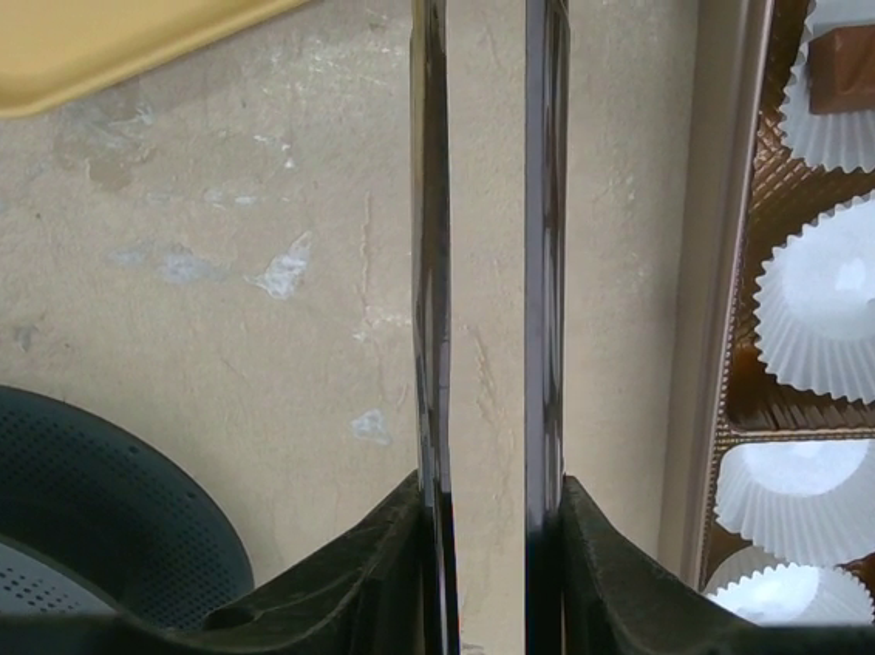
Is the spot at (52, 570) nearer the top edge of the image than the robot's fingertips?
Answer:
No.
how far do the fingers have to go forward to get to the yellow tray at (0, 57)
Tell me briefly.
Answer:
10.9 centimetres from the fingertips.
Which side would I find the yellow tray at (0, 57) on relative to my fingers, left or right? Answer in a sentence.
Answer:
I'd say left.
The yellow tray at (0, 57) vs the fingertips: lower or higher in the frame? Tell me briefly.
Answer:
The yellow tray at (0, 57) is higher in the frame.
